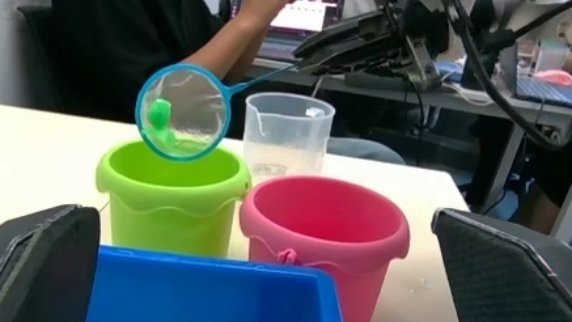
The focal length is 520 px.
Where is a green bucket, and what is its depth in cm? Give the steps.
Pixel: (170, 207)
Opposite edges: (100, 190), (234, 204)
Size in the image = sqrt((234 - 100)^2 + (204 - 190)^2) = 135 px
Actual size: about 9.3 cm
Depth = focal length * actual size / size in the image = 520 * 9.3 / 135 = 35.8 cm
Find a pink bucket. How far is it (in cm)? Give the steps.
Pixel: (299, 214)
Opposite edges: (265, 182), (382, 283)
Size in the image = sqrt((382 - 265)^2 + (283 - 182)^2) = 155 px
Actual size: about 10.7 cm
Depth = focal length * actual size / size in the image = 520 * 10.7 / 155 = 35.9 cm
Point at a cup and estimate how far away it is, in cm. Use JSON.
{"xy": [287, 126], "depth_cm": 45.0}
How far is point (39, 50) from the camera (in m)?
0.96
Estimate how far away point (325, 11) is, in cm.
141.0
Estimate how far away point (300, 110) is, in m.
0.53
